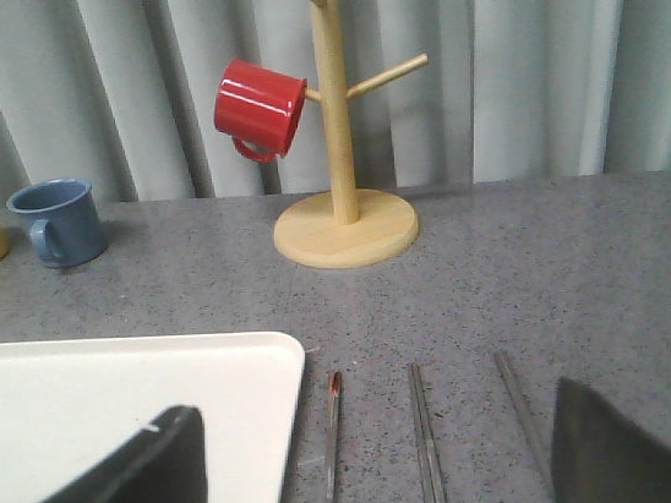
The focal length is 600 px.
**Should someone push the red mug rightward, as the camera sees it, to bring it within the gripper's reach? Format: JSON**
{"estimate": "yes"}

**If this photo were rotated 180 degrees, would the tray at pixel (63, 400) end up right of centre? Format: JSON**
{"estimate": "yes"}

